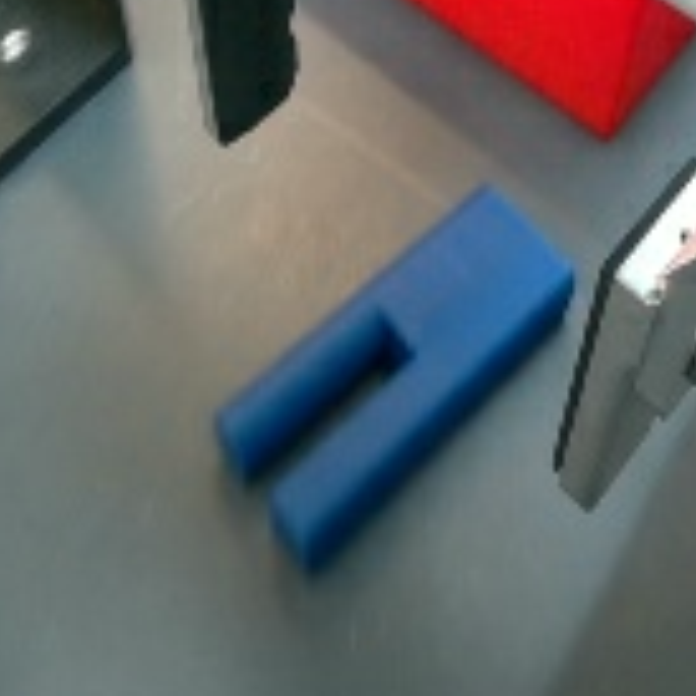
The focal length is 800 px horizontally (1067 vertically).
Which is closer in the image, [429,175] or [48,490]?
[48,490]

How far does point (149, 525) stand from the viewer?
0.668 feet

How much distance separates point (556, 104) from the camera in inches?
10.97

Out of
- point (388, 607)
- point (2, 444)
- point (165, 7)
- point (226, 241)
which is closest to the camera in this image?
point (388, 607)

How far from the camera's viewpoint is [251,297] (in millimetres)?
239

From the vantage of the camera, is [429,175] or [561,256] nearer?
[561,256]

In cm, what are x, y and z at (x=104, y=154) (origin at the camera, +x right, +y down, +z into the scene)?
(-8.0, -4.8, 26.6)

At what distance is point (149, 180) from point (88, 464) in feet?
0.265

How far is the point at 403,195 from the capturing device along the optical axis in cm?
25.9

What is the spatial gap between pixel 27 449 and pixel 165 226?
6.8cm

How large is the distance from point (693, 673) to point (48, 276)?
0.646ft

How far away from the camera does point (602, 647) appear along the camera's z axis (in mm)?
189

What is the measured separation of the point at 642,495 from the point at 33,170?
7.97 inches

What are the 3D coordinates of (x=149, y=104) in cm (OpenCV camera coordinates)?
(-6.8, -6.3, 27.7)

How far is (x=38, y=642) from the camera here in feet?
0.620

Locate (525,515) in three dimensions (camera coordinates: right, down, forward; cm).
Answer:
(4.7, 3.3, 20.5)

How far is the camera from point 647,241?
0.358 ft

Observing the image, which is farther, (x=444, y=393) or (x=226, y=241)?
(x=226, y=241)

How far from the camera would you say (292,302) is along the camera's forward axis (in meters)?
0.238

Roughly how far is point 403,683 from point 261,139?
0.481ft

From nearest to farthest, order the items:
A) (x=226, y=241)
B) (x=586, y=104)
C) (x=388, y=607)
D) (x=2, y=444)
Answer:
(x=388, y=607), (x=2, y=444), (x=226, y=241), (x=586, y=104)

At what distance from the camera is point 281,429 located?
20.6 centimetres

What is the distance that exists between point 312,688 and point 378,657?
0.055 ft
